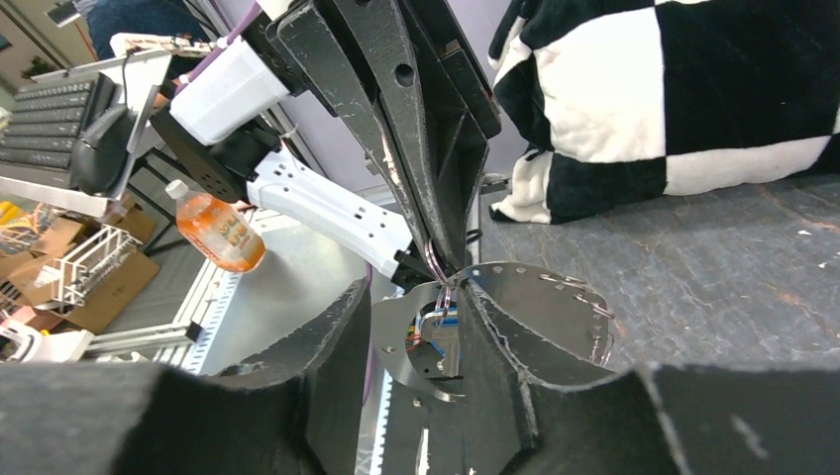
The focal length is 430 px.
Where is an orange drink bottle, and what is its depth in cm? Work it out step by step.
Location: (214, 228)
Endpoints: (167, 185), (256, 265)
Apparent size = √((256 − 167)² + (265 − 185)²) = 120 px
Physical size ≈ 20.3 cm
Depth = focal length × physical size / apparent size = 430 × 20.3 / 120 = 72.7 cm
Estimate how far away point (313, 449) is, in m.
0.068
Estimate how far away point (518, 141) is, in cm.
73.6
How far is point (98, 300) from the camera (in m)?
2.262
